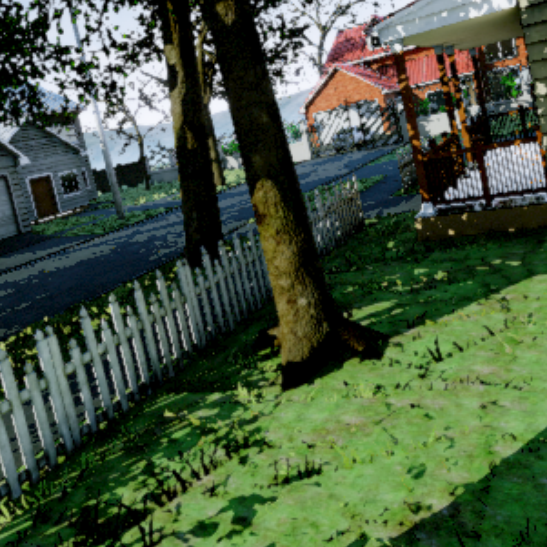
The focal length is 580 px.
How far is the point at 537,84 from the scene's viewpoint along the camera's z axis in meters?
7.87

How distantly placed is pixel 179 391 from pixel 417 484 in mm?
2832

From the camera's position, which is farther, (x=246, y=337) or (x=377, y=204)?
(x=377, y=204)

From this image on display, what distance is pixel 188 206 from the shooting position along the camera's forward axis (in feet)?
38.5

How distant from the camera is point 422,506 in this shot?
3.55m

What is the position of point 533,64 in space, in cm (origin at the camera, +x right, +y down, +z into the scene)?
(359, -293, 781)

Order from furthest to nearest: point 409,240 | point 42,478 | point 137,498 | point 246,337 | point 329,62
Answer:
point 329,62 → point 409,240 → point 246,337 → point 42,478 → point 137,498

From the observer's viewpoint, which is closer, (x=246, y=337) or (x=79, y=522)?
(x=79, y=522)

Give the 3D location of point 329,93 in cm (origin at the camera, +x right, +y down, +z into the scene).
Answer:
(418, -1364, 4197)

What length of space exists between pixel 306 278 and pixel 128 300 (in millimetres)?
5416

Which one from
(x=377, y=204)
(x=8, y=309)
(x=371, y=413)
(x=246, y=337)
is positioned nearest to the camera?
(x=371, y=413)

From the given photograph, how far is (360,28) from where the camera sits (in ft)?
162

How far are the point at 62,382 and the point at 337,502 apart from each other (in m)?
2.64

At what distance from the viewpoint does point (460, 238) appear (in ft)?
29.4

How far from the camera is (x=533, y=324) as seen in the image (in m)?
5.49

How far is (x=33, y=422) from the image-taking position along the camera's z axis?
608 centimetres

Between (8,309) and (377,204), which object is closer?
(8,309)

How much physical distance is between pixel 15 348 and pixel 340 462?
6626 millimetres

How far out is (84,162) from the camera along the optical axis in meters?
36.6

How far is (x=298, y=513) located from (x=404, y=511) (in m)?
0.62

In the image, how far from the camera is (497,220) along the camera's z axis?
28.7ft

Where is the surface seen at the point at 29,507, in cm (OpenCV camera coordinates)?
(-180, 167, 455)

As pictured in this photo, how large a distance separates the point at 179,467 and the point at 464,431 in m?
2.04
